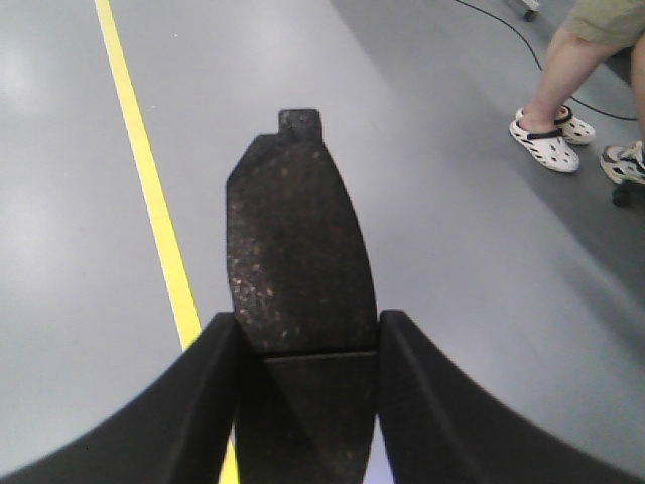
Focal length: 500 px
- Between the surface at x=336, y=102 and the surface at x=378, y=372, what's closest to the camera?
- The surface at x=378, y=372
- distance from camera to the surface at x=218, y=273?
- 4.3 ft
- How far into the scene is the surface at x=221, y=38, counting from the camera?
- 6.5 ft
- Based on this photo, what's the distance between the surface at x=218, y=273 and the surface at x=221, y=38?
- 3.6 ft
